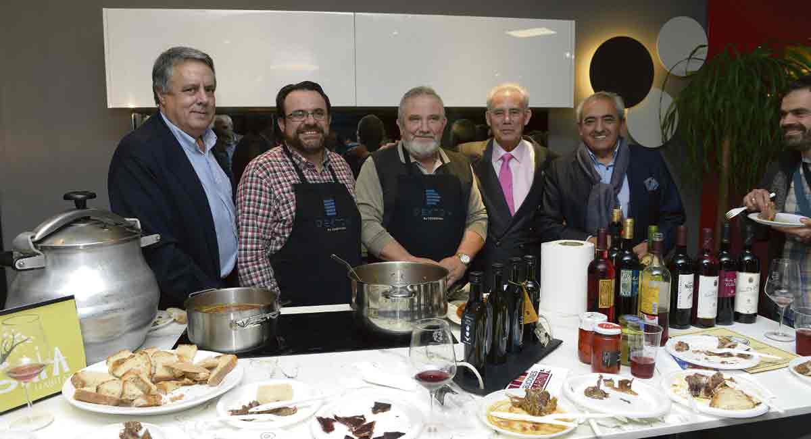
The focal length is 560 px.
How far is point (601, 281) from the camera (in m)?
1.686
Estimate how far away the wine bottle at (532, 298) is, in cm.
161.5
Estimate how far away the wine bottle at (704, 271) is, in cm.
169.6
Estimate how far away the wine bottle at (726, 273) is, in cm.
174.5
